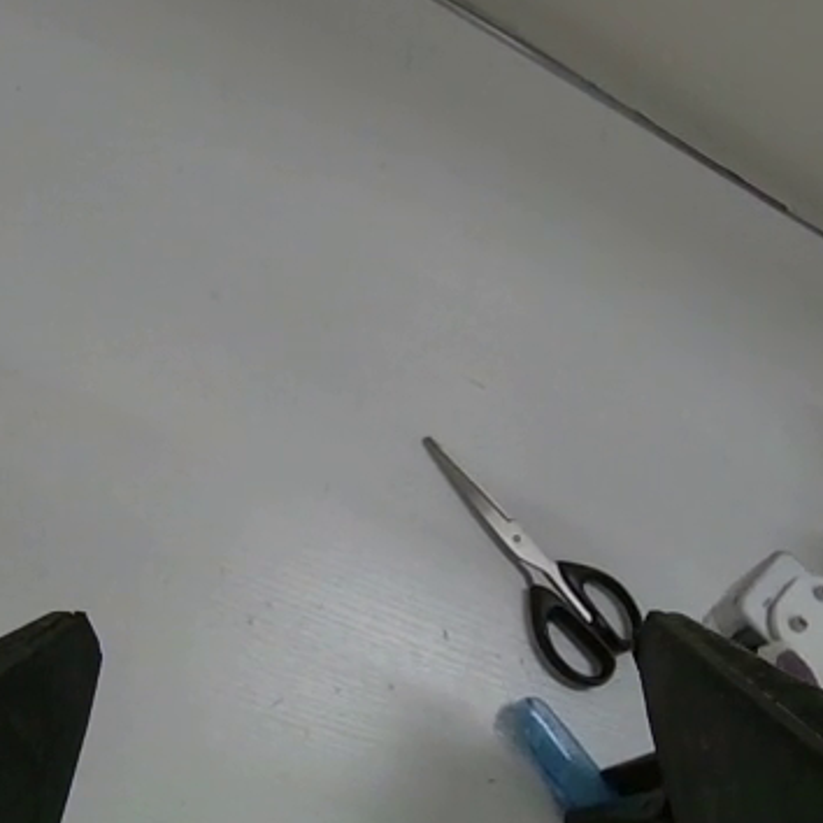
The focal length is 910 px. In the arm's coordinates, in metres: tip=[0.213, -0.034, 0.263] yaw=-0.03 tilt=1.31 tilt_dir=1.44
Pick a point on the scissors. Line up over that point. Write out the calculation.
Scissors: at (559, 600)
Going straight down, the gripper lands at: (156, 799)
Offset right in the image: about 0.195 m
Offset up in the image: about 0.108 m
Image right, in the arm's axes = (cos(yaw), sin(yaw)) = (cos(-0.03), sin(-0.03)) = (1.000, -0.030)
Image up, in the arm's axes = (-sin(yaw), cos(yaw)) = (0.030, 1.000)
Move = offset right * image right + offset up * image up = 0.195 * (1.000, -0.030) + 0.108 * (0.030, 1.000) = (0.198, 0.102) m
New position = tip + move = (0.213, -0.034) + (0.198, 0.102) = (0.411, 0.068) m
Length of the move = sqrt(0.198^2 + 0.102^2) = 0.223 m
Already lined up (within 0.02 m)? 0.223 >= 0.02, so no
